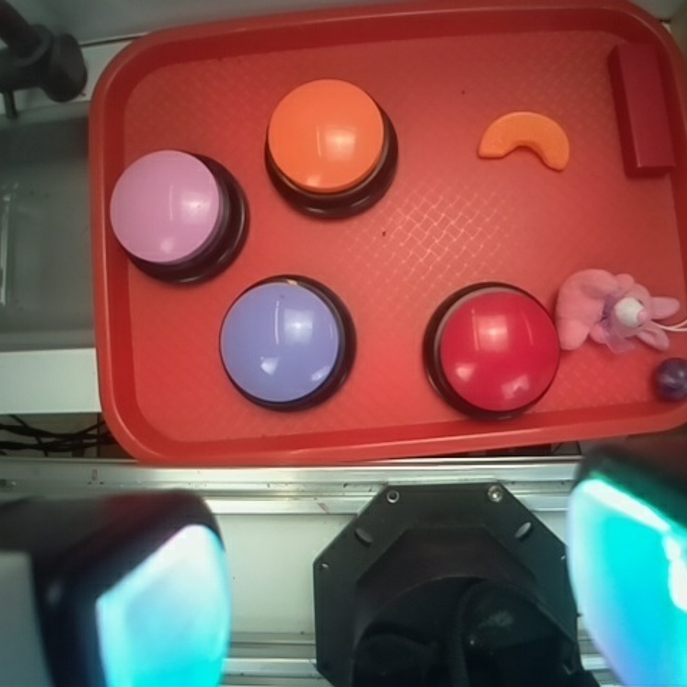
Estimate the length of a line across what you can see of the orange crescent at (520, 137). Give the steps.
True size ~ 5.8 cm
Opposite edges: (485, 131), (568, 145)
Size in pixels = sqrt((568 - 485)**2 + (145 - 131)**2) = 84 px
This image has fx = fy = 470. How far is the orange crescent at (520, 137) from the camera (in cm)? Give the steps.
Distance = focal length * true size / size in pixels = 470 * 5.8 / 84 = 32.5 cm
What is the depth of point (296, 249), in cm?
32.1
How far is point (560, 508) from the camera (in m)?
0.303
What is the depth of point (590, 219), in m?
0.324
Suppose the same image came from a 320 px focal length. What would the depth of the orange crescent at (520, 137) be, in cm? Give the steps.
Distance = focal length * true size / size in pixels = 320 * 5.8 / 84 = 22.1 cm
